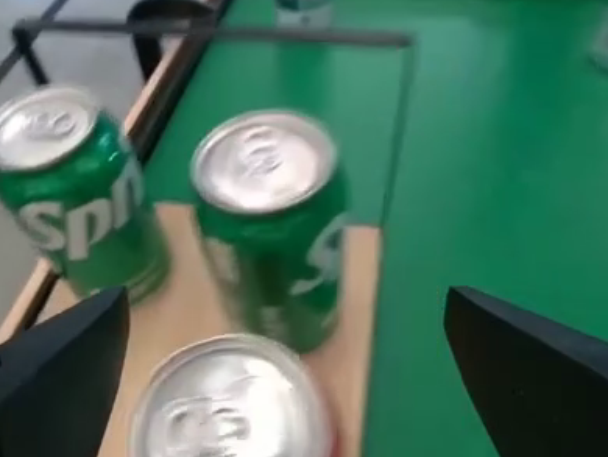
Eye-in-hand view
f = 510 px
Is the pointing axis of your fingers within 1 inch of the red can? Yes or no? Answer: no
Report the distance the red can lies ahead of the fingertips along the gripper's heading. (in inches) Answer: 0.5
